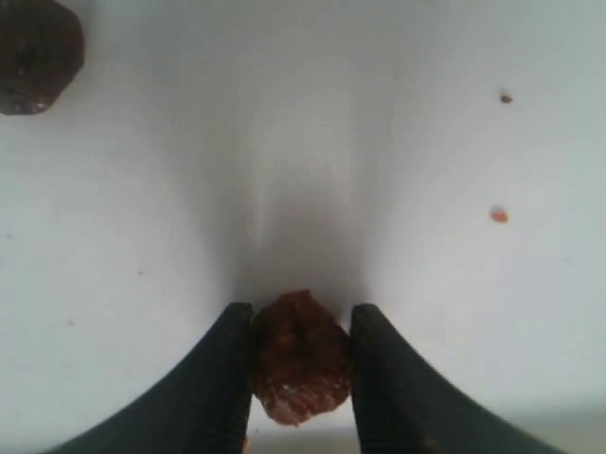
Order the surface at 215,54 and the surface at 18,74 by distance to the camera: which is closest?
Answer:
surface at 18,74
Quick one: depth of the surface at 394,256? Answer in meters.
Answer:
0.130
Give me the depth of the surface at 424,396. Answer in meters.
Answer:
0.076
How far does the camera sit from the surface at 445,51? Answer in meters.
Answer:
0.131
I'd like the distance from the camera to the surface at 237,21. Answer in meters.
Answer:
0.125
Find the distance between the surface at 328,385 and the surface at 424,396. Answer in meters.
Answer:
0.033
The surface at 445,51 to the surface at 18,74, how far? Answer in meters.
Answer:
0.106
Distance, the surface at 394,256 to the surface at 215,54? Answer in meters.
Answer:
0.073
